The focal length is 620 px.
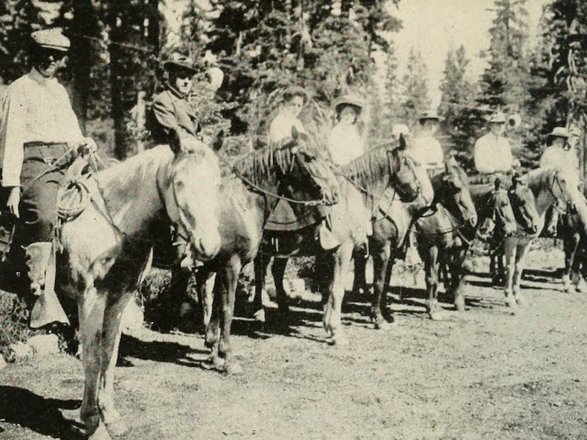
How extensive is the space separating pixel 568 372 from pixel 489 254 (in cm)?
634

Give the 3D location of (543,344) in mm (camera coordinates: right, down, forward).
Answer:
(3745, 1864, 9317)

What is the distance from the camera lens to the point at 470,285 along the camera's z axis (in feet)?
49.3

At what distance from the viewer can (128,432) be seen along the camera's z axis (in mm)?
5479

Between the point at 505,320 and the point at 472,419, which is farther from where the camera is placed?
the point at 505,320

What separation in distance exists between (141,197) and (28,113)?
1347mm

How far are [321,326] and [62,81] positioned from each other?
2044 cm

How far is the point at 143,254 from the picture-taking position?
4.83m

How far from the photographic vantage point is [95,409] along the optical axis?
194 inches

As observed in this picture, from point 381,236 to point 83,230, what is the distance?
6035mm

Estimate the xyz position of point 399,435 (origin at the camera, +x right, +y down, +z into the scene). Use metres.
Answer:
(0.94, 1.90, 5.49)

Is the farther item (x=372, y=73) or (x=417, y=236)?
(x=372, y=73)

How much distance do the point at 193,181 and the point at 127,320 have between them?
5457mm

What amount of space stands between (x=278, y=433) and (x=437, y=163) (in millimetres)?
8201

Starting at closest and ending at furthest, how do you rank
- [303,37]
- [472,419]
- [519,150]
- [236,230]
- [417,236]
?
1. [472,419]
2. [236,230]
3. [417,236]
4. [303,37]
5. [519,150]

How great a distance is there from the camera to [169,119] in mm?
5686

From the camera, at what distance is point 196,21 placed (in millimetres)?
19325

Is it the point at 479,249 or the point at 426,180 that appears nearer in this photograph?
the point at 426,180

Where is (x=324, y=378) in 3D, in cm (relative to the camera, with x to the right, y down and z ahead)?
(37, 188, 734)

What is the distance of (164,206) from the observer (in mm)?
4569

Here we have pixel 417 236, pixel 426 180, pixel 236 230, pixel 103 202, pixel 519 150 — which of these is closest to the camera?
pixel 103 202

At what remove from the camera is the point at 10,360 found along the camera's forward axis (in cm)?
747

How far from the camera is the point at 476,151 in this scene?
42.1 feet
